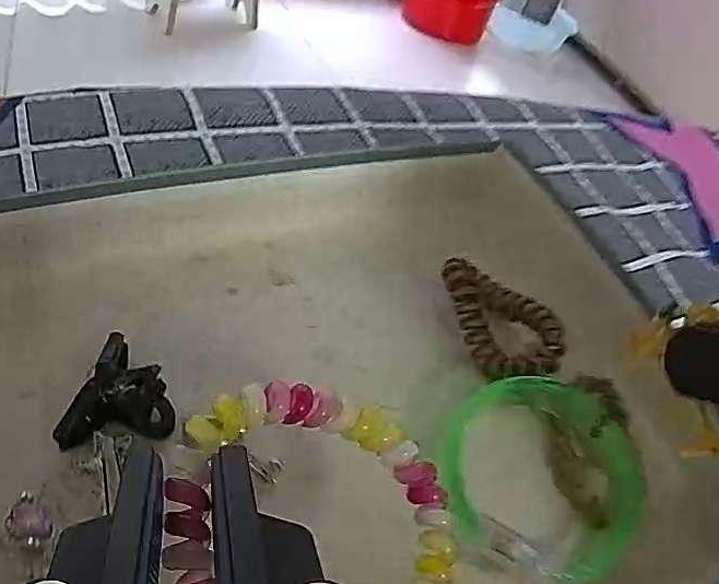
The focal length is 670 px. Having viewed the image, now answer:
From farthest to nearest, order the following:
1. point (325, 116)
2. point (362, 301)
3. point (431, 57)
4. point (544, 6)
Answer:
point (544, 6) > point (431, 57) > point (325, 116) > point (362, 301)

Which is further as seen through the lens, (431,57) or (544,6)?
(544,6)

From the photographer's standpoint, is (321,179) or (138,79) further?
(138,79)

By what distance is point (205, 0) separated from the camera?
1.68m

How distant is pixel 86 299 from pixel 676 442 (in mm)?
240

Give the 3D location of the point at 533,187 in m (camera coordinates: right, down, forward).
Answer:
(0.083, -0.047, 0.306)

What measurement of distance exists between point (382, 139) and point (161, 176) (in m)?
0.15

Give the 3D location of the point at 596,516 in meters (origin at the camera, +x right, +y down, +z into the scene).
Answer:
(0.087, 0.076, 0.219)

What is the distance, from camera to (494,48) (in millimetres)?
1930

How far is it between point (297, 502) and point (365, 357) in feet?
0.21

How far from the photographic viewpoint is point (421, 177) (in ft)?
0.98

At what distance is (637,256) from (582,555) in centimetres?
18.9

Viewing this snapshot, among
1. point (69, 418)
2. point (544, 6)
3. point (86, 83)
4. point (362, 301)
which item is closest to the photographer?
point (69, 418)

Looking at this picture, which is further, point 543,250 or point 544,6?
point 544,6

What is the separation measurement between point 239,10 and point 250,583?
183.0 cm

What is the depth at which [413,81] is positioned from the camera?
1.65m

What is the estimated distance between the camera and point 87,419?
0.590ft

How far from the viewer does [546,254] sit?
30.4 centimetres

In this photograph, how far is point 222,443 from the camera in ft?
0.43

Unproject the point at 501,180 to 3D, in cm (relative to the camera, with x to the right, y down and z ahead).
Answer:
(6.9, -5.2, 31.6)

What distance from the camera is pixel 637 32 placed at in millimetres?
1818

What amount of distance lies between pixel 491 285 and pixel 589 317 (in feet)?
0.18

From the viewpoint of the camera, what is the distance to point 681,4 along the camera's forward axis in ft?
5.40
